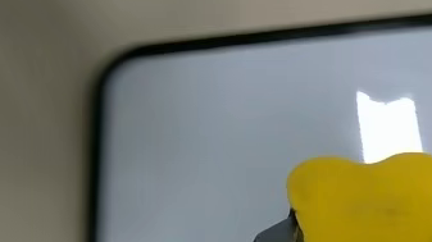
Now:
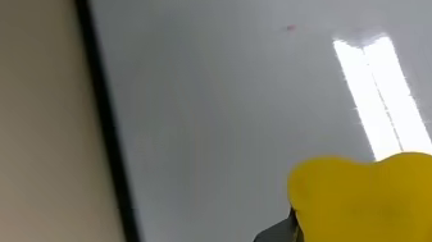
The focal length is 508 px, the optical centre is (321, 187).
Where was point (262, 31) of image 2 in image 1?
hidden
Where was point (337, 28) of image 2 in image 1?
hidden
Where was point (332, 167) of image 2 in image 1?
moved
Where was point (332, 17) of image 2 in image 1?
hidden
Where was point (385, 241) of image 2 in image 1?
moved
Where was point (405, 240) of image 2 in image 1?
moved
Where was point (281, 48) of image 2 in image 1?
hidden
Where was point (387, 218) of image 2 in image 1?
moved
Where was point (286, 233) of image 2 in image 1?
on the gripper
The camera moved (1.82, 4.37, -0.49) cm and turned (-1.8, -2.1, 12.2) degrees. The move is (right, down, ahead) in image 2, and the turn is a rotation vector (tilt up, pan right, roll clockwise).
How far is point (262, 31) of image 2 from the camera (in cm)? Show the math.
Match in image 1: hidden, so can't triangulate
Depth by eye ≈ 17.7 cm
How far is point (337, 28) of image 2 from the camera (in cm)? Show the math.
Match in image 1: hidden, so can't triangulate
Depth by eye ≈ 17.5 cm
